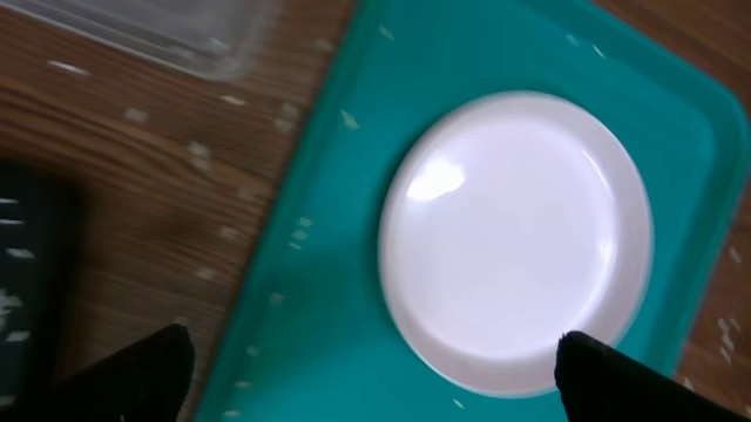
Distance from the claw tips to the teal tray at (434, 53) is estimated at twenty centimetres.
